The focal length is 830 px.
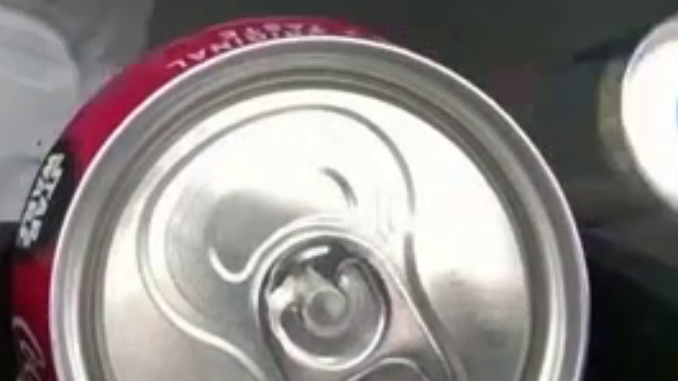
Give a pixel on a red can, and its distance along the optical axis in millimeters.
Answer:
(300,290), 84 millimeters

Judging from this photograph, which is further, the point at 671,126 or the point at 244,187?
the point at 671,126

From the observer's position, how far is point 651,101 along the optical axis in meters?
0.213

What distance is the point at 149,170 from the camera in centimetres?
8.1

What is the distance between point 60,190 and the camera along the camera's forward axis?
8.1 centimetres

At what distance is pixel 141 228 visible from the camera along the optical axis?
0.265 ft

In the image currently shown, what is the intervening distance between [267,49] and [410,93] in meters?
0.016

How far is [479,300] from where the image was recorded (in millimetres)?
89

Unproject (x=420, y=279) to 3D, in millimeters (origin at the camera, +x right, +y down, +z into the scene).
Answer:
(8, 9, 87)

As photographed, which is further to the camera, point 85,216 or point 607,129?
point 607,129

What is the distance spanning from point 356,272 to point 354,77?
20 millimetres

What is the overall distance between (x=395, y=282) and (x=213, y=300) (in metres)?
0.018

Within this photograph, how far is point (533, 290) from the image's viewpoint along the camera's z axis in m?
0.090

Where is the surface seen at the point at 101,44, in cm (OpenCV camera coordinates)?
(-8.8, -5.4, 29.6)

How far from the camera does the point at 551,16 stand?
14.27 inches

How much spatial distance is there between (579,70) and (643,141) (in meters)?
0.028

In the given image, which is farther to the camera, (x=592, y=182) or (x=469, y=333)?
(x=592, y=182)

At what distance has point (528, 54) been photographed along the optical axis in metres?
0.356
